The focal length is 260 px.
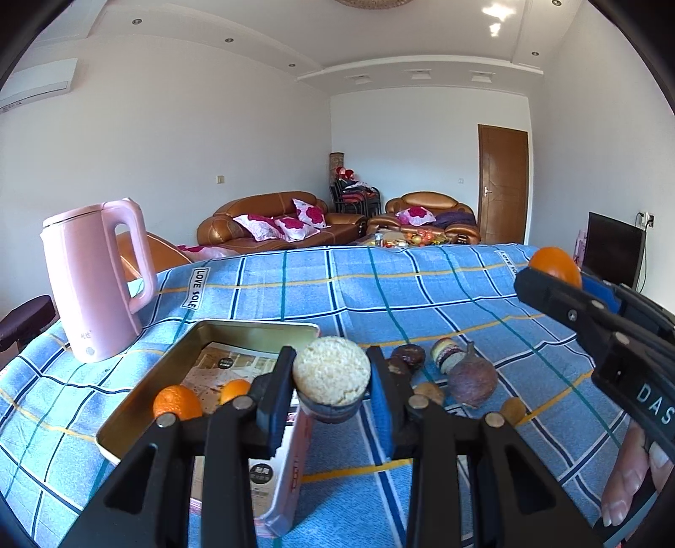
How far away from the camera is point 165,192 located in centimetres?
190.1

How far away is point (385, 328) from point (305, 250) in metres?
0.223

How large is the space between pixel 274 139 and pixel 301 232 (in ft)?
5.149

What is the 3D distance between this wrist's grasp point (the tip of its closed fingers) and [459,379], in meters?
0.135

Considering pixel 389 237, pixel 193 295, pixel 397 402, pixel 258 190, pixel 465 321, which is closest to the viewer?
pixel 397 402

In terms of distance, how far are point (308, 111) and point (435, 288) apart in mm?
4233

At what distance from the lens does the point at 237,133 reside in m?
2.465

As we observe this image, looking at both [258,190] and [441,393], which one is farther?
[258,190]

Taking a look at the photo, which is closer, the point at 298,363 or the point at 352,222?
the point at 298,363

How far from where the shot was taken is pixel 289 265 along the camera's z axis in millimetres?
444

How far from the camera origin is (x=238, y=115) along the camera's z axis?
7.864 feet

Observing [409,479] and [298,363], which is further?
[409,479]

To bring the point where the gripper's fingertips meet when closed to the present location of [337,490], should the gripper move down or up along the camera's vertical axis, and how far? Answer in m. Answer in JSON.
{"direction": "down", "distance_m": 0.103}

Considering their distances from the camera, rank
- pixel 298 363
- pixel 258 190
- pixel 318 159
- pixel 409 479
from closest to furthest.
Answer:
pixel 298 363 < pixel 409 479 < pixel 258 190 < pixel 318 159

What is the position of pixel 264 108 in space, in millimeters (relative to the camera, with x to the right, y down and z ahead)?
(-859, -2354, 2705)

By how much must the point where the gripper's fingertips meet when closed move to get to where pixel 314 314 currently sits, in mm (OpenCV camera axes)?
(-22, 2, 235)

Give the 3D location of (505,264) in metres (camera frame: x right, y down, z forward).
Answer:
(0.368, -0.051, 0.451)

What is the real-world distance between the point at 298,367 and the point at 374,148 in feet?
15.048

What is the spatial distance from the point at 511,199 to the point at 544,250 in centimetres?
445.1

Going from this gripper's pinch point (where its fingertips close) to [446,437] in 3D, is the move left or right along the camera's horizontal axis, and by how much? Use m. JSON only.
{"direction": "right", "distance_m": 0.034}

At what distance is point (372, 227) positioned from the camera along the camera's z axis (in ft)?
11.140

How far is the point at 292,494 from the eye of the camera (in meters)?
0.122

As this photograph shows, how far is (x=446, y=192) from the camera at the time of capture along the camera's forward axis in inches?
144.01

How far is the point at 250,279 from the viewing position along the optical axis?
423 millimetres

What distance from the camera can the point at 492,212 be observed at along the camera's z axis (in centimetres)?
345.4

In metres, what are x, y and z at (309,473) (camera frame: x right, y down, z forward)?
(-0.015, 0.135, 0.153)

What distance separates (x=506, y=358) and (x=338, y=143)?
4.757 meters
